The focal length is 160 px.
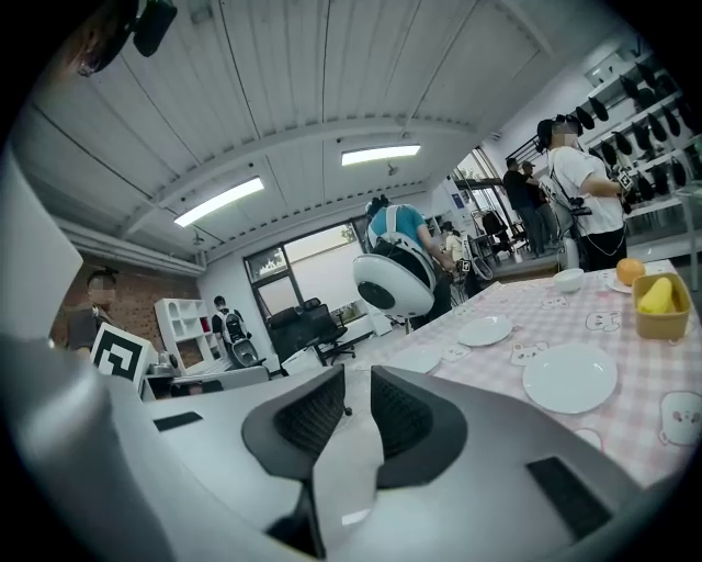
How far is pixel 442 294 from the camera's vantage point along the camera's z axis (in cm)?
91.5

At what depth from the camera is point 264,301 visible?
131.18 inches

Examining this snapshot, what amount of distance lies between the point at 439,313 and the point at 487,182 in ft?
18.437

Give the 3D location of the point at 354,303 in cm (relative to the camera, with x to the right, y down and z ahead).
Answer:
(-0.1, 40.8, 357.6)

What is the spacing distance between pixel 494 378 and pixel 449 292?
2.571 feet

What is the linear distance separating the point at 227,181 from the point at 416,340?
2738mm

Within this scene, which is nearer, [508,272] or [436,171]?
[508,272]

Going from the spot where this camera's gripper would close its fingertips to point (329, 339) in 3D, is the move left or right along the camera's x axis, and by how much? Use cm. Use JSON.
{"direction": "left", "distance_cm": 40.9}

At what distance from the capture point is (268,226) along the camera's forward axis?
3201mm

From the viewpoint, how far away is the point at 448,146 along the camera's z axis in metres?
2.353

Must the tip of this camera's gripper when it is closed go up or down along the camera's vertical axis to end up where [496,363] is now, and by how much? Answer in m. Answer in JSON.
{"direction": "down", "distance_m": 0.111}

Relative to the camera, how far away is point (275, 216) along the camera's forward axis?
3047mm

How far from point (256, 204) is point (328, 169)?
1.359 meters

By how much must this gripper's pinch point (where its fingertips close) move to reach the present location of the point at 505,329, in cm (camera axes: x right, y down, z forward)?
(39.9, 6.5, 23.0)

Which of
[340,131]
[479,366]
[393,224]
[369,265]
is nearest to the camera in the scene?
[479,366]

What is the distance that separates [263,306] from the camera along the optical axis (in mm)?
3297

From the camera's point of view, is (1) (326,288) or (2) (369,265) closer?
(2) (369,265)

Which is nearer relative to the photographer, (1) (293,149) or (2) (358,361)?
(1) (293,149)

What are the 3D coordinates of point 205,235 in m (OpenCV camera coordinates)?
(-2.814, -0.931, 2.430)

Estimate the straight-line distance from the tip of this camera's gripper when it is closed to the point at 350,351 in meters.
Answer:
2.818

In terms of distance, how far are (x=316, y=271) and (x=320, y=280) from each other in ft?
0.709

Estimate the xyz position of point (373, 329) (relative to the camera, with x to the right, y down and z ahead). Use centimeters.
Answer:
(38.1, 92.4, 331.3)

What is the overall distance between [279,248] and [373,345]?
109.83 inches

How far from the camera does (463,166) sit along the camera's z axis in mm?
3819

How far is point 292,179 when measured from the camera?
7.336ft

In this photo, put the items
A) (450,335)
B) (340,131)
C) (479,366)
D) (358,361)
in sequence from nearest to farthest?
(479,366) → (450,335) → (340,131) → (358,361)

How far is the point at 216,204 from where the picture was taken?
1.609 metres
